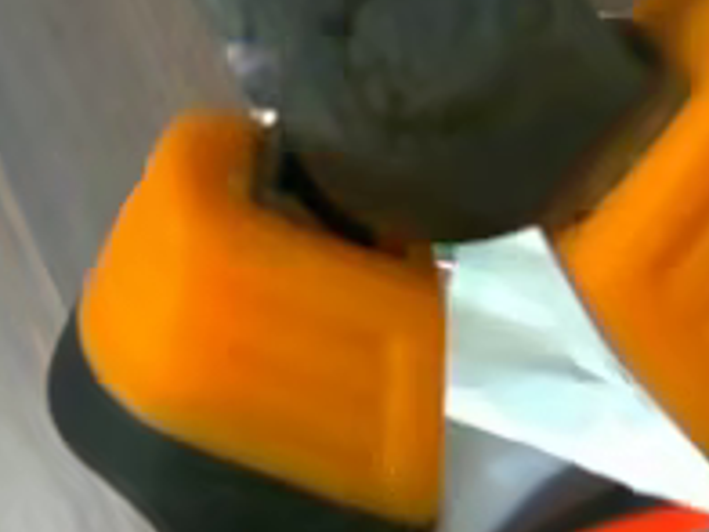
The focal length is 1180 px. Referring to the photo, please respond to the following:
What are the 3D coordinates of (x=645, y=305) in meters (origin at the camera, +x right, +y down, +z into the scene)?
(0.016, 0.002, 0.067)

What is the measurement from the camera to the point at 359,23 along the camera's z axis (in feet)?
0.215

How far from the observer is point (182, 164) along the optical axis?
0.069m

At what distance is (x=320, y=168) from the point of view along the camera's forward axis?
6.8 centimetres

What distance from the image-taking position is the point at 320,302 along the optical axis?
67mm

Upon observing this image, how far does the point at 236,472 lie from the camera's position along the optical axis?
0.216 ft

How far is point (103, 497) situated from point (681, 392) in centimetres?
18.9

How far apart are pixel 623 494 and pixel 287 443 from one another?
0.580ft

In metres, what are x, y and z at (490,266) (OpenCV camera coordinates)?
(0.020, 0.000, 0.180)

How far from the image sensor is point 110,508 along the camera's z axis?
239mm

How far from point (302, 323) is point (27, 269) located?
164 millimetres

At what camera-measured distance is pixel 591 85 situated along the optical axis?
0.066 m

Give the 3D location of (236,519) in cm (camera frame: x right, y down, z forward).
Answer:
(-0.7, 1.5, 6.7)

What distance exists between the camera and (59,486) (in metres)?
0.237

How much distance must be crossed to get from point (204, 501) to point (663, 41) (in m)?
0.037

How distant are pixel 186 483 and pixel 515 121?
0.027 metres

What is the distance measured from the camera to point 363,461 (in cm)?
6.7
